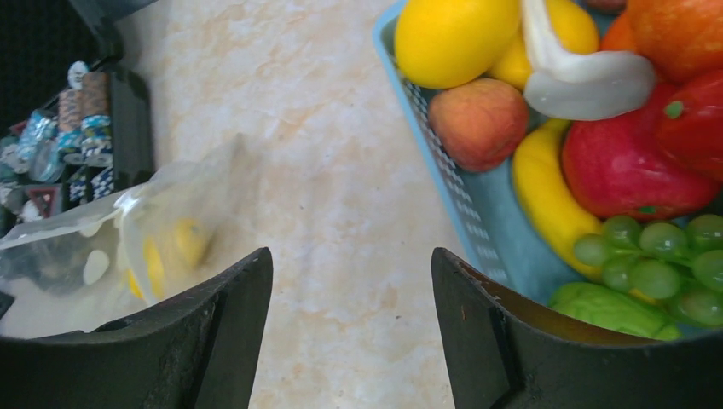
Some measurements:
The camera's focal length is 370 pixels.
The creased red pepper at (689, 136) sits on which side of the fingers, left or right? right
Along the gripper's axis, how far is the creased red pepper at (689, 136) ahead of the jaws, in metres? A rough figure will do. Number only. 0.03
